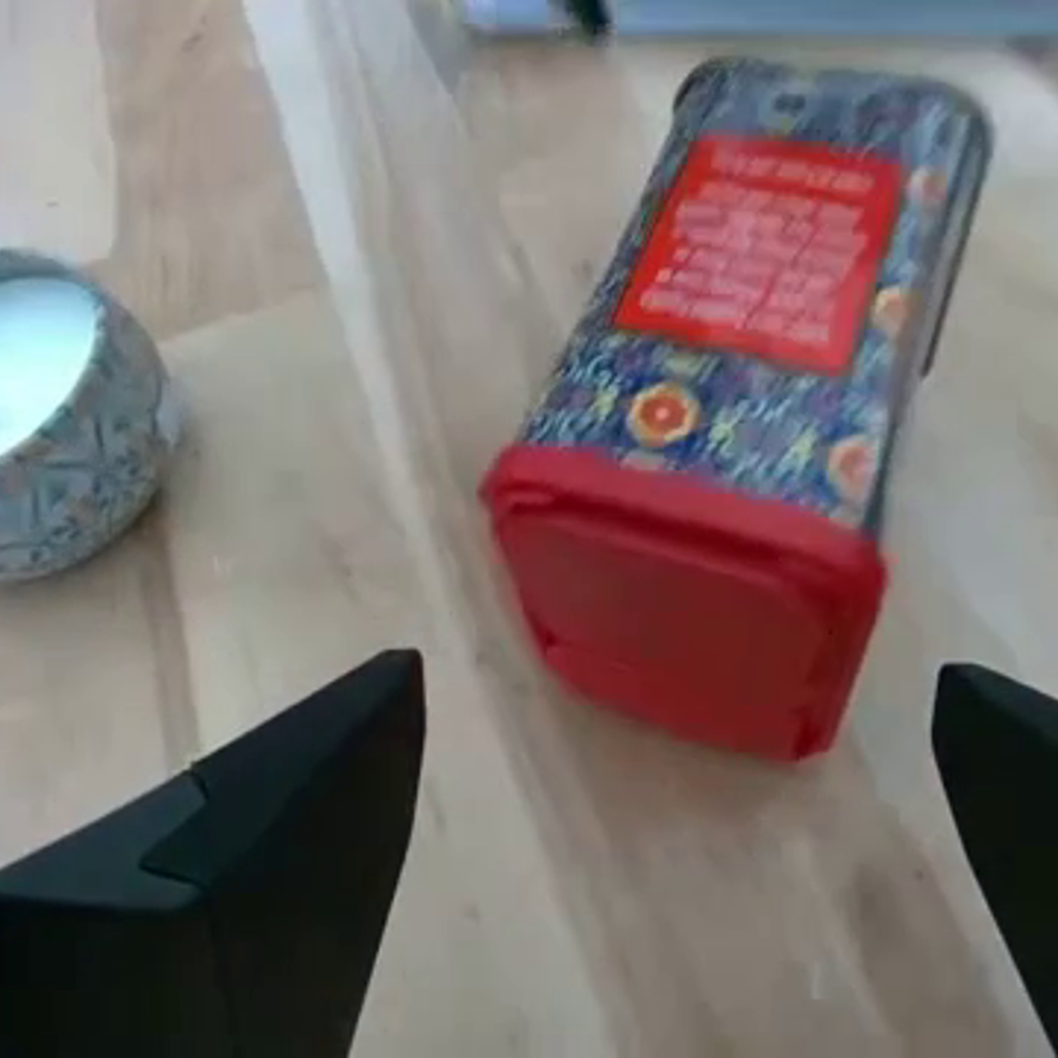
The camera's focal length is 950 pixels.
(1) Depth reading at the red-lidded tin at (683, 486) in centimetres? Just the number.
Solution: 10.4
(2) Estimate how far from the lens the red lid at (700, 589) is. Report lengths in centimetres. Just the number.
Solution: 10.8
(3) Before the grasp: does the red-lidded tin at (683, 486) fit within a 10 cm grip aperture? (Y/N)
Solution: Y
